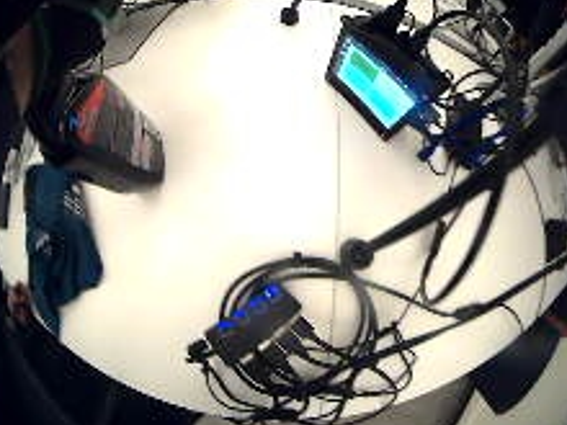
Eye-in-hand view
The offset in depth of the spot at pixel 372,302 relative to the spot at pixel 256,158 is -1.7 inches.
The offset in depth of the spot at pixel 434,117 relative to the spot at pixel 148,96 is -2.7 inches.
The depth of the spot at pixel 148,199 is 9.1 inches.
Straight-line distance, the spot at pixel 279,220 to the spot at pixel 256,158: 3.2 inches.
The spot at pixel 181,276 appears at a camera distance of 8.3 inches.
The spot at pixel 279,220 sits 8.6 inches from the camera.
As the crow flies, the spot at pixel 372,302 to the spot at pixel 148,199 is 11.9 inches.
